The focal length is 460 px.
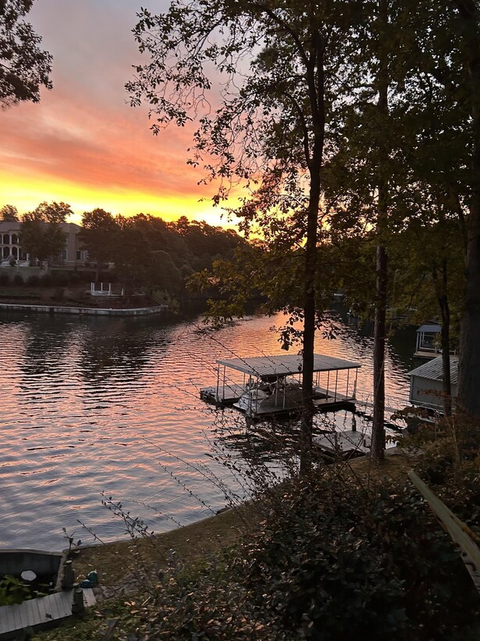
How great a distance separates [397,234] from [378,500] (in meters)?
8.67

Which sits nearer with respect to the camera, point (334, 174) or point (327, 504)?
point (327, 504)

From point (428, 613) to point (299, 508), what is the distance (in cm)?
158

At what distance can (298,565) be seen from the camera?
4156 millimetres

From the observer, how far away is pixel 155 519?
15.4 meters

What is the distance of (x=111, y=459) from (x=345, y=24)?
18.4 meters

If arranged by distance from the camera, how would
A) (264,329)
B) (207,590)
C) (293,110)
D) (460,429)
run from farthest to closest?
(264,329), (293,110), (460,429), (207,590)

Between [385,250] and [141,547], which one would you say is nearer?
[141,547]

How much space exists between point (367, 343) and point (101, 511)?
43.1 meters

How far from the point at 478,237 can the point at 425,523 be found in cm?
777

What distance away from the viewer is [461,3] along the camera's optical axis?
30.8 feet

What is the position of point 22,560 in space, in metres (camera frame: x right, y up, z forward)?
(-4.68, -5.15, 9.85)

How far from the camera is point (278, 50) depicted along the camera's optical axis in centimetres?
1061

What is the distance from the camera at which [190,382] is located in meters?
36.0

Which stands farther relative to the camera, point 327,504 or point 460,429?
point 460,429

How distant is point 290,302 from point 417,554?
6.24 m

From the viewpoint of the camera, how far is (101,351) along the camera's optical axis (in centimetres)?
4476

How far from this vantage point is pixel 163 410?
28761 mm

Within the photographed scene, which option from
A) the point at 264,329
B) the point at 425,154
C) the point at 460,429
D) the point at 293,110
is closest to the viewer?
the point at 460,429

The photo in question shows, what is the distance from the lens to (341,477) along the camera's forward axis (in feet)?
17.8

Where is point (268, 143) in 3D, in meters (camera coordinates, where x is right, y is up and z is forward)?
(0.66, 4.17, 10.94)

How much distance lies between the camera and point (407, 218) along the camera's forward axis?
1209 centimetres

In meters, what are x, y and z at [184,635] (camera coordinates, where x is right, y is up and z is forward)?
(-0.42, -2.39, 3.50)
